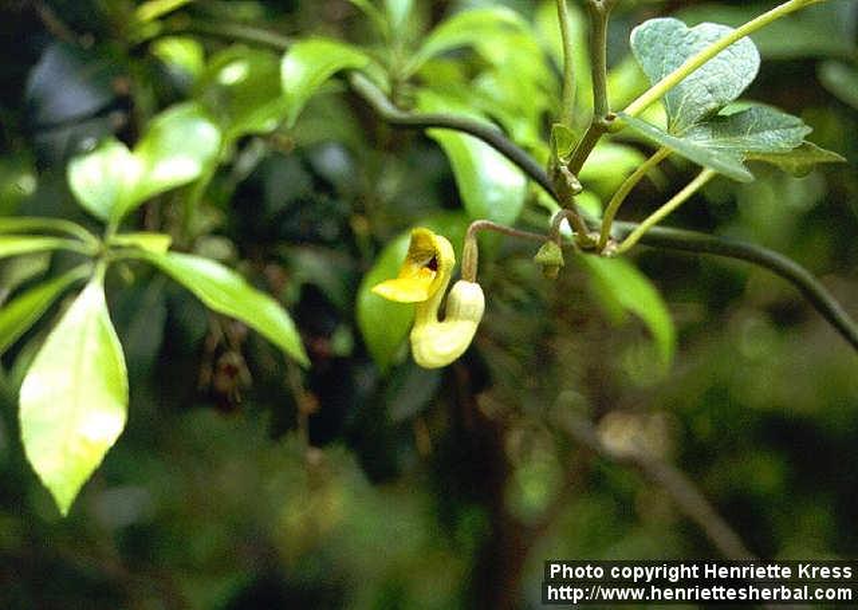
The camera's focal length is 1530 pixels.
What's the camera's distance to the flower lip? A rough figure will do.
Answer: Looks like 15 inches.
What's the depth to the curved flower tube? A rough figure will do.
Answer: 15 inches.
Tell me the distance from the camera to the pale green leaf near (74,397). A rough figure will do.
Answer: About 17 inches from the camera.
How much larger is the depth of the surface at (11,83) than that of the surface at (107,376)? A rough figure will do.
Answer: About 5 inches further away.
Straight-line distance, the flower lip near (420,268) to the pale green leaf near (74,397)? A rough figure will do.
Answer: It's about 4 inches.
